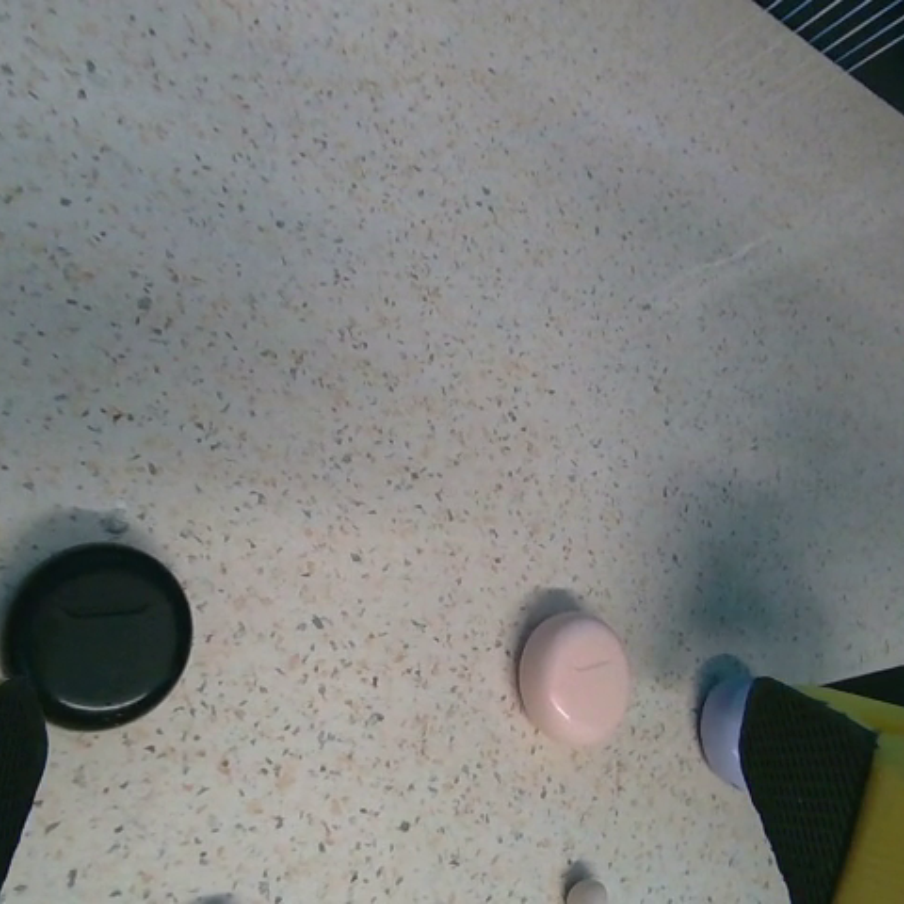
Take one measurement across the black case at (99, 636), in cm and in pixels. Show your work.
Real size ≈ 4.8 cm
Endpoints: (33, 570), (161, 698)
Size in pixels = √((161 − 33)² + (698 − 570)²) = 181 px
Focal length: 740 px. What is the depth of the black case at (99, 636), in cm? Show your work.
Distance = focal length × real size ÷ size in pixels = 740 × 4.8 ÷ 181 = 19.6 cm
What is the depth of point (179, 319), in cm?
24.1
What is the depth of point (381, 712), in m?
0.248
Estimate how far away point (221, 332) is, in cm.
24.8
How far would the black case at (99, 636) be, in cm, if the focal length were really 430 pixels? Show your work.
Distance = focal length × real size ÷ size in pixels = 430 × 4.8 ÷ 181 = 11.4 cm
